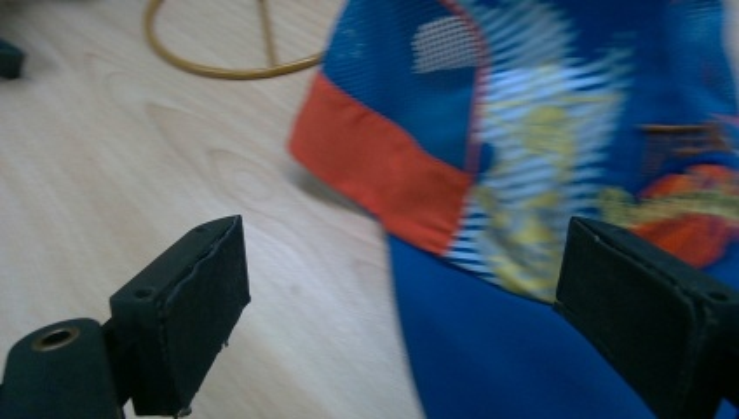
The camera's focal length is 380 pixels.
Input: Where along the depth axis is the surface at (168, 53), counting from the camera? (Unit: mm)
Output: 236 mm
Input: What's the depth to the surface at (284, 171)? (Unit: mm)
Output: 185 mm
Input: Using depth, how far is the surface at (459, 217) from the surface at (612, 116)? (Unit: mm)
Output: 54 mm
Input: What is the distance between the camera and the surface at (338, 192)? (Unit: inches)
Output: 7 in
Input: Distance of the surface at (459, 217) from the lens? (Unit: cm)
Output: 13 cm
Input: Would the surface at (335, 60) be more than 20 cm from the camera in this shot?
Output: nope
